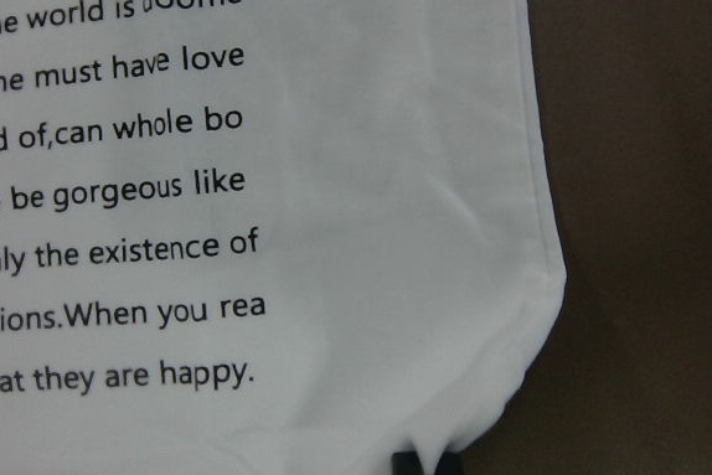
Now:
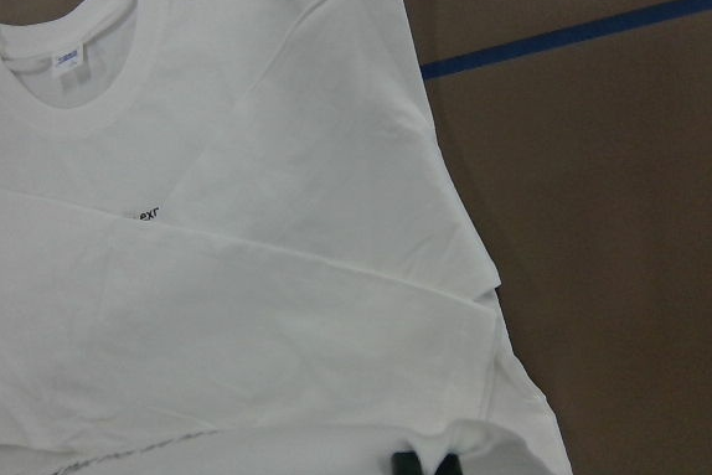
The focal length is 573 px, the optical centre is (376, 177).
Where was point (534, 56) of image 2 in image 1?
out of view
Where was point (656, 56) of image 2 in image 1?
out of view
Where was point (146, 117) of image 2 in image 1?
out of view
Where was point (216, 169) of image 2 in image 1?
out of view
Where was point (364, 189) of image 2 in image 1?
out of view
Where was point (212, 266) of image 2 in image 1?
out of view
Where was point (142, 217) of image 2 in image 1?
out of view
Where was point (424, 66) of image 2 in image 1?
out of view
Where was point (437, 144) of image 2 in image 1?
out of view
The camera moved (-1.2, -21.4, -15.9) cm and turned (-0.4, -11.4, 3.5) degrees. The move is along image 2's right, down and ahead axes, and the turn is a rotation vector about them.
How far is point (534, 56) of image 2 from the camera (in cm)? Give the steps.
Same point in image 1: out of view, so can't triangulate
Estimated depth: about 34.7 cm
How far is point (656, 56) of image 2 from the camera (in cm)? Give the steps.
Same point in image 1: out of view, so can't triangulate
Estimated depth: about 32.6 cm
